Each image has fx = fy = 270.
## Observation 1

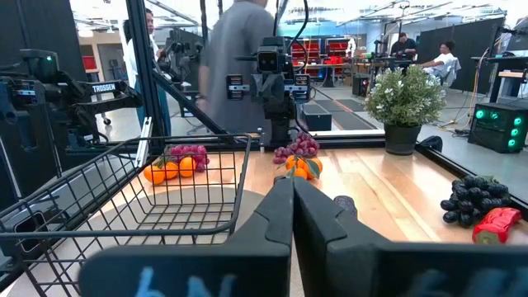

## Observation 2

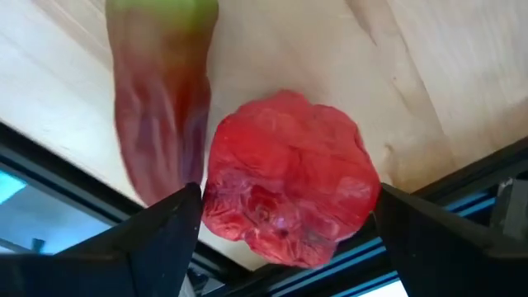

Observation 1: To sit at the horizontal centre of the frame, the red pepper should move left.
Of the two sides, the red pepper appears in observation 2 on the left.
